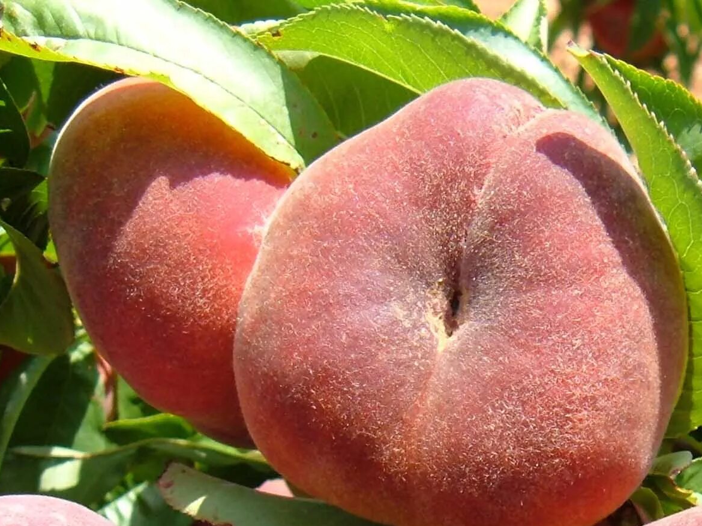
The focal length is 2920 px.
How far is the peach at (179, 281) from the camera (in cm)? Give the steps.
Edge pixels: (163, 85), (165, 412)
Real size ≈ 4.7 cm
Size in pixels = sqrt((165 - 163)^2 + (412 - 85)^2) = 327 px
Distance = focal length * real size / size in pixels = 2920 * 4.7 / 327 = 42.0 cm
